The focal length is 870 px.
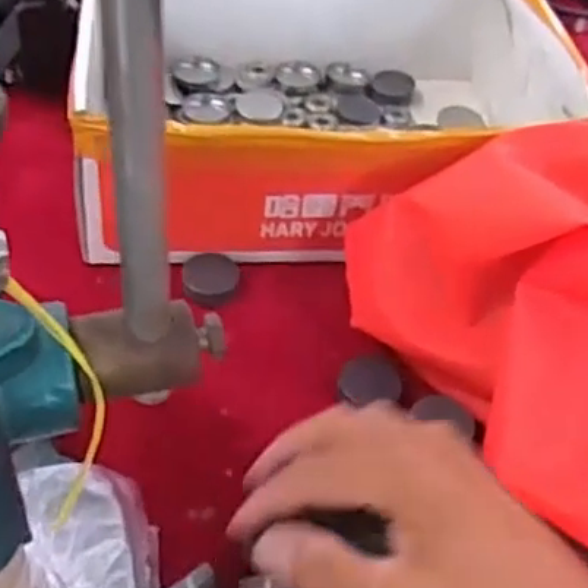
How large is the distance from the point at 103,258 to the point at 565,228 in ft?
0.857

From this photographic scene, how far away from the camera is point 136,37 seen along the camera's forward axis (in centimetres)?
19.0

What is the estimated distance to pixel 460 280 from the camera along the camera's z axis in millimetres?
439

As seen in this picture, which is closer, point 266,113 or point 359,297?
point 359,297

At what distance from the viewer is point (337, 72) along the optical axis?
65.3cm

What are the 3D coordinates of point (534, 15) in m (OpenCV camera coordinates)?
(0.151, -0.175, 0.551)

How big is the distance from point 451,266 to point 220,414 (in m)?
0.140

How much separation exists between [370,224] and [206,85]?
23.2 cm

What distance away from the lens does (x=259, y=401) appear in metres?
0.460

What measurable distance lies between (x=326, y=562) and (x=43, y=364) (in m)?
0.145

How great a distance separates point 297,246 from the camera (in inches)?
20.38

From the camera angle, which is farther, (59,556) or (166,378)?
(59,556)

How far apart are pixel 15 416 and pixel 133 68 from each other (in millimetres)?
112

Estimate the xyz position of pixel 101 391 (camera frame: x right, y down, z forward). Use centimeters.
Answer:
(-5.7, 2.9, 25.8)

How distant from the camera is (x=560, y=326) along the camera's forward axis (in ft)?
1.308

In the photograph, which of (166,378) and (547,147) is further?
(547,147)

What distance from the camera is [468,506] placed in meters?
0.334

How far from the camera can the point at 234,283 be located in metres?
0.505

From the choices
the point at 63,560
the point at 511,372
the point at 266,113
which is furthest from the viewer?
the point at 266,113

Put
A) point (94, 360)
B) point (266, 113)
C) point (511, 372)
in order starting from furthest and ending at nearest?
point (266, 113)
point (511, 372)
point (94, 360)

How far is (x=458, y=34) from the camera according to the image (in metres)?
0.645

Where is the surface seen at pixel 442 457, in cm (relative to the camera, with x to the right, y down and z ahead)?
(6.1, 6.7, 36.0)

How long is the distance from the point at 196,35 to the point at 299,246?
0.719 feet
